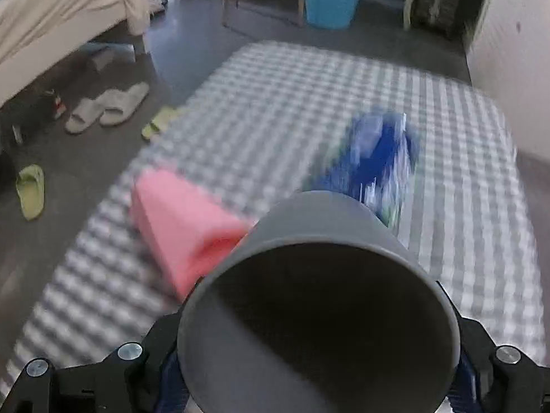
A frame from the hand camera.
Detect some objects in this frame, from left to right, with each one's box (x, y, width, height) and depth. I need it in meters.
- green slipper: [16, 165, 29, 56], 0.860 m
- gray slipper: [65, 94, 40, 40], 1.110 m
- gray slipper: [100, 82, 49, 45], 1.144 m
- pink cup: [131, 169, 120, 131], 0.195 m
- green slipper: [141, 106, 38, 36], 1.115 m
- blue snack bag: [308, 112, 109, 119], 0.245 m

